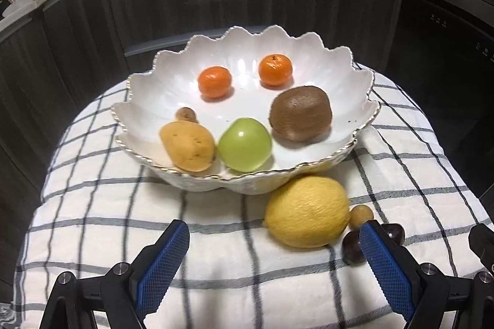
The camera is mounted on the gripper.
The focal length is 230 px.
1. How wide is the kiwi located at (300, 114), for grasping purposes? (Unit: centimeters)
6.2
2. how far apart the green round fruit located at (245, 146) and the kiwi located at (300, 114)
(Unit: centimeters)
6.1
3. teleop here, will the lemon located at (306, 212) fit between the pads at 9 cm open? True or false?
true
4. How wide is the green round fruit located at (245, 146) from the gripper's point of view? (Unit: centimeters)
4.3
